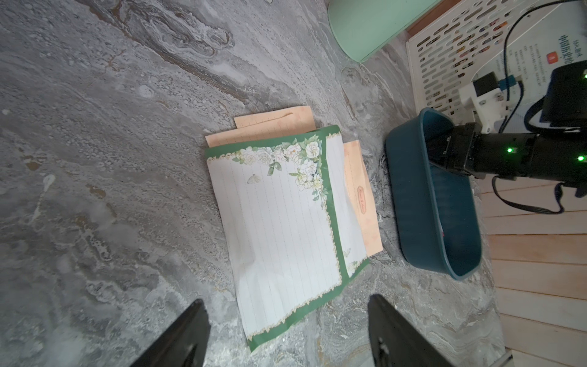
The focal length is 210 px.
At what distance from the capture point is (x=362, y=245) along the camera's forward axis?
0.840ft

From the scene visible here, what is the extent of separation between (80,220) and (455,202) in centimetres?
50.7

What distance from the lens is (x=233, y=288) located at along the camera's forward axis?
0.591 ft

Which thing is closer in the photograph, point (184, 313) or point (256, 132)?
point (184, 313)

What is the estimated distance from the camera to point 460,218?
37.2 centimetres

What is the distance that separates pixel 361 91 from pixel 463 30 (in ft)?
0.825

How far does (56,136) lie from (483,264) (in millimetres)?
793

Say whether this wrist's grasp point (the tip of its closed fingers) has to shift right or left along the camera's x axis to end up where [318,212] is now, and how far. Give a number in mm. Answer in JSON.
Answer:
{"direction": "right", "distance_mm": 31}

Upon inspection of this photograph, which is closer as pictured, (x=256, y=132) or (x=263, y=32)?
(x=256, y=132)

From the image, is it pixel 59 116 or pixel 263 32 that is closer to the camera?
pixel 59 116

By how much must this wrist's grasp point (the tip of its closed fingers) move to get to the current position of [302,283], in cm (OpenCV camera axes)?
(1.4, 3.9, 10.9)

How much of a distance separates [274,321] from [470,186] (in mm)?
399

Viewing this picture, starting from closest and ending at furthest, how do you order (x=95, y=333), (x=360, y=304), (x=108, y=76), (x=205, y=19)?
(x=95, y=333), (x=108, y=76), (x=205, y=19), (x=360, y=304)

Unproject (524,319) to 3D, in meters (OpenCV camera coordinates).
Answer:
(0.602, 0.314, 0.521)

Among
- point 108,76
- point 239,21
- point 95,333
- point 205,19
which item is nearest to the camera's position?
point 95,333

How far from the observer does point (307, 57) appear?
11.08 inches

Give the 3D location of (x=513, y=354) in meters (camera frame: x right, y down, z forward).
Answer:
(0.583, 0.401, 0.528)

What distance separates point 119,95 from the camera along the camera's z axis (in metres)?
0.158

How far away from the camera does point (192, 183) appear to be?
176mm

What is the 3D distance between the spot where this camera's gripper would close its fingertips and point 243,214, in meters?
0.100

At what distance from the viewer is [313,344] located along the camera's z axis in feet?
0.703

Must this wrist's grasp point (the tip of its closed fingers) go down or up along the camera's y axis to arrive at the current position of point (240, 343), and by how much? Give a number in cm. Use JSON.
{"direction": "down", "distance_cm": 7.4}

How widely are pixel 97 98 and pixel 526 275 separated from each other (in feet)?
2.908

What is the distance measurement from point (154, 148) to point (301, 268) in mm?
165

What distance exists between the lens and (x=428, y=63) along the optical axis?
43.1cm

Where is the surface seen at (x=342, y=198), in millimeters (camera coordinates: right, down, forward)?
(62, 12, 236)

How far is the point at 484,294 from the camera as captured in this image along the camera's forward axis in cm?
49.6
